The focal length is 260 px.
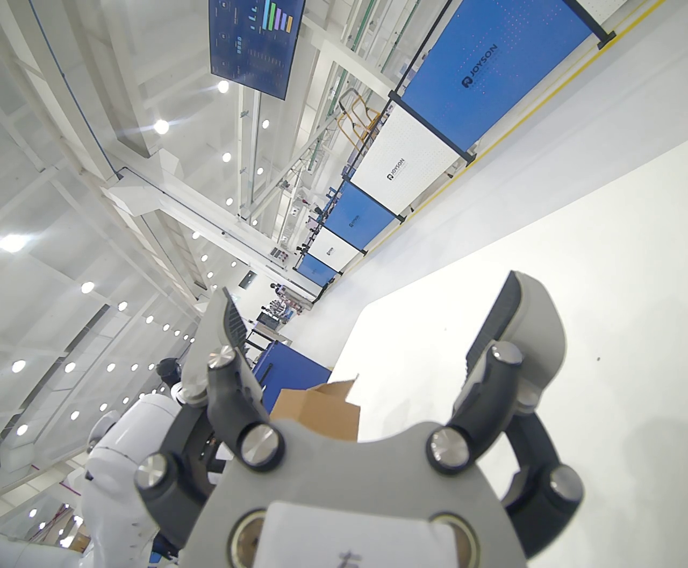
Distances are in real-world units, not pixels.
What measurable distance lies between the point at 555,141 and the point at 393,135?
1787 millimetres

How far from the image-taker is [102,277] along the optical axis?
4031 millimetres

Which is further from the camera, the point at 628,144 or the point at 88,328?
the point at 88,328

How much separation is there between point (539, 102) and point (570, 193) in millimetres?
1612

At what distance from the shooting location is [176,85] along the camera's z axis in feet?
9.608

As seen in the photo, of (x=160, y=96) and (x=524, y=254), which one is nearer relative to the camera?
(x=524, y=254)

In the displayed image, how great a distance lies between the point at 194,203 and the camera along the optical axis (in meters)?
3.838

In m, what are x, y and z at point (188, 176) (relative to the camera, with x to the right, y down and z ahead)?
(-2.622, -1.586, 4.097)

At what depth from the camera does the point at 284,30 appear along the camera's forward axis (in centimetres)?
223.4

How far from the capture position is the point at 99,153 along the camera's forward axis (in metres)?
2.590

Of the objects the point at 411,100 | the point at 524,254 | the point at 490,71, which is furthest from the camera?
the point at 411,100

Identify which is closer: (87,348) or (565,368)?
(565,368)

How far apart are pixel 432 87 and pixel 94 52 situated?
10.487 ft

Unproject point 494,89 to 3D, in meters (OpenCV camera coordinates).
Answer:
(1.357, -1.721, 2.338)

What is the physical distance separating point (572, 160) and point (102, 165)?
4291mm

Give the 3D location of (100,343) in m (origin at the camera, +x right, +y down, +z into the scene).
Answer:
(-4.707, 1.339, 4.557)

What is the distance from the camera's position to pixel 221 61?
2.583m

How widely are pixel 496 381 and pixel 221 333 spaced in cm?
8.5

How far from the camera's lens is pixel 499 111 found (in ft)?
8.169

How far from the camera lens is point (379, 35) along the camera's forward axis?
10.887ft

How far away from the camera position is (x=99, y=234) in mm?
3605

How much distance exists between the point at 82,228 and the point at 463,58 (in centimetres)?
499.4

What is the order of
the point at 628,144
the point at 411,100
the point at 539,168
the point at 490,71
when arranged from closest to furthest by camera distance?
the point at 628,144 → the point at 539,168 → the point at 490,71 → the point at 411,100
